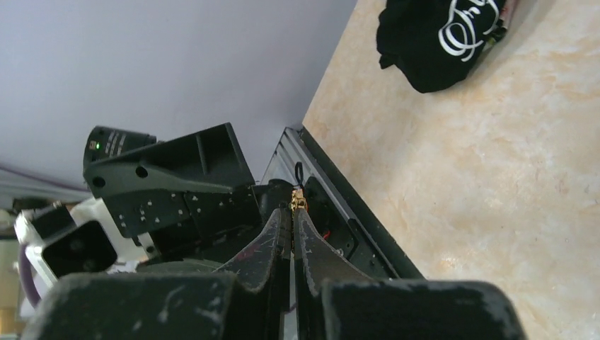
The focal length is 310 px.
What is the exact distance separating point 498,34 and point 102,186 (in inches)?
16.01

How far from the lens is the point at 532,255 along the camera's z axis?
28.1 cm

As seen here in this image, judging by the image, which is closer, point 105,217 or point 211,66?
point 105,217

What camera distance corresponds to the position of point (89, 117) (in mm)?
633

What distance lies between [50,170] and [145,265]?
622 mm

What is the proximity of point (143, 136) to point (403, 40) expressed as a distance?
31.9 cm

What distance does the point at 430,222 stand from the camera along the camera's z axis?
0.381m

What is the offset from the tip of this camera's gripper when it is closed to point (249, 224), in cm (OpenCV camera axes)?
(-3.6, 2.1, 9.1)

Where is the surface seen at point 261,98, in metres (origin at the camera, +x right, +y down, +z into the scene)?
(-0.093, -0.176, 0.737)

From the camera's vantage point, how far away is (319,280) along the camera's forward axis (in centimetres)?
6.9

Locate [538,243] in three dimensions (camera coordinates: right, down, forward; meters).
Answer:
(0.219, 0.065, 0.278)

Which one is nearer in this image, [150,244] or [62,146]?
[150,244]

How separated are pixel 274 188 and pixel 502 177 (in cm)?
30.4

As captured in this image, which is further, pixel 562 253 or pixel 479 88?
pixel 479 88

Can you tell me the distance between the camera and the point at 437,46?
35.0cm

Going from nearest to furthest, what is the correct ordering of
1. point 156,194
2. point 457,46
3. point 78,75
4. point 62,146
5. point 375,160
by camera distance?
point 156,194 → point 457,46 → point 375,160 → point 78,75 → point 62,146

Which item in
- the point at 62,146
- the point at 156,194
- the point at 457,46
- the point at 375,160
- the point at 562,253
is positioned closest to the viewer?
the point at 156,194

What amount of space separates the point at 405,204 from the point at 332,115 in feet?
0.881

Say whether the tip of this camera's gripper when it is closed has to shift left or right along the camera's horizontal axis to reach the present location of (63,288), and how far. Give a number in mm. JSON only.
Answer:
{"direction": "left", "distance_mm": 22}

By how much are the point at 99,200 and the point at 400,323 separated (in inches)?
9.74

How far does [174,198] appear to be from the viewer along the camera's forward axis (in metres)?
0.222

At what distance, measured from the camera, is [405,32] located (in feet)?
1.241

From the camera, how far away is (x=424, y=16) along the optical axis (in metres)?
0.363

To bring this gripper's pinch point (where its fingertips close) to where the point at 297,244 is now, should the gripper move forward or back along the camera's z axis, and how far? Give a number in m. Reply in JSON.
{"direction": "back", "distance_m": 0.050}

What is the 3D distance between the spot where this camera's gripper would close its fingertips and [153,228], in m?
0.130

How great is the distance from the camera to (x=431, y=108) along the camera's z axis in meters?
0.412

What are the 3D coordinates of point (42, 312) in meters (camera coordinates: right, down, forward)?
(-0.027, 0.015, 0.031)
